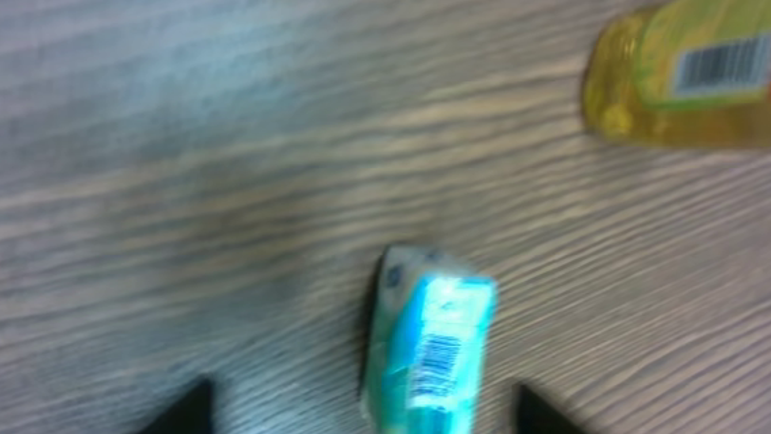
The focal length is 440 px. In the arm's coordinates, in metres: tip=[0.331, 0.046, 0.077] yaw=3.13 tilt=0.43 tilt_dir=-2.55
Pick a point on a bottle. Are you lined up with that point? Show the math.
Bottle: pixel (702, 71)
Spot straight below the gripper: (300, 287)
Error right in the image ~ 0.129 m
Error up in the image ~ 0.081 m
Image right, in the arm's axes = (cos(yaw), sin(yaw)) = (cos(3.13), sin(3.13)) = (-1.000, 0.012)
Image up, in the arm's axes = (-sin(yaw), cos(yaw)) = (-0.012, -1.000)
Move = error right * image right + error up * image up = 0.129 * (-1.000, 0.012) + 0.081 * (-0.012, -1.000) = (-0.130, -0.079) m
New position = tip + move = (0.331, 0.046) + (-0.130, -0.079) = (0.201, -0.033) m
Length of the move = sqrt((-0.130)**2 + (-0.079)**2) = 0.152 m
Lined up (within 0.02 m)? 0.152 >= 0.02, so no
